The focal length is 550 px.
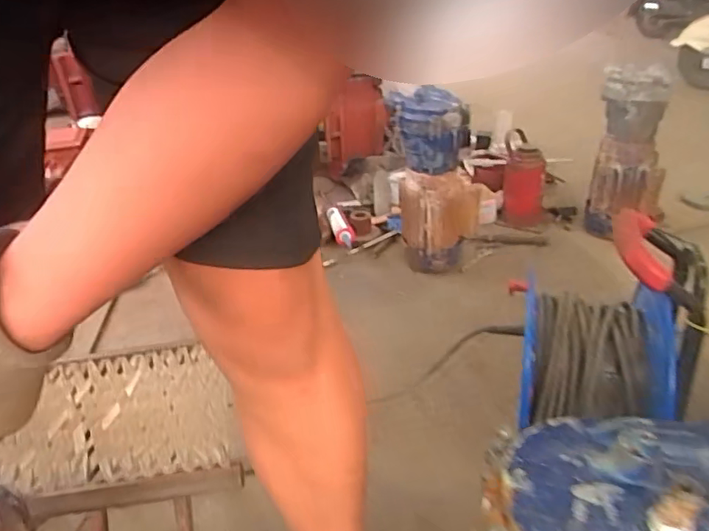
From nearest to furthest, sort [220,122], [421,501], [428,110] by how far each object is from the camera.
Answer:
[220,122] → [421,501] → [428,110]

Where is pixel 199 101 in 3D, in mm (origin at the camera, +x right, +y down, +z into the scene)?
(-96, -101, 344)

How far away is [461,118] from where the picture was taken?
4.377 feet

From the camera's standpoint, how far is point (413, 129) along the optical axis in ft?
4.493

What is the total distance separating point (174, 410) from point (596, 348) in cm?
57.5

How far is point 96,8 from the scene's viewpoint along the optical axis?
449mm

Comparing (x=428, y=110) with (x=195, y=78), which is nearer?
(x=195, y=78)

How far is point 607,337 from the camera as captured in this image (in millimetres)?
778

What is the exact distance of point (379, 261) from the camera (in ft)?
5.330

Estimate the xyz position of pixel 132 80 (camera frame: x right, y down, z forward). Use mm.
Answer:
(-140, -117, 351)

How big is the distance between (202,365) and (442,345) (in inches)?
29.32

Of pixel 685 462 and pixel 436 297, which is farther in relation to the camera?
pixel 436 297

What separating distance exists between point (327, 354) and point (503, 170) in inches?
60.32

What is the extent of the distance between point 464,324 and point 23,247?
1.135m

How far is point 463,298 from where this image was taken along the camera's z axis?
1.419 m

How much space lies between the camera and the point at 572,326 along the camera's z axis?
0.806 metres

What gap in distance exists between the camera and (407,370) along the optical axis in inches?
54.88

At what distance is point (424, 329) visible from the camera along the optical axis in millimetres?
1441

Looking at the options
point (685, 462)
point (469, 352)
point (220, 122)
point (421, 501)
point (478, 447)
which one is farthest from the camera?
point (469, 352)

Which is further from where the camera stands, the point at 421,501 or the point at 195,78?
the point at 421,501

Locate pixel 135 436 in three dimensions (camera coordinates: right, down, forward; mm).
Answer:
(-269, 210, 682)

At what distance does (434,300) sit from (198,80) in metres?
1.191

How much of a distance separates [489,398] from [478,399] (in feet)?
0.071
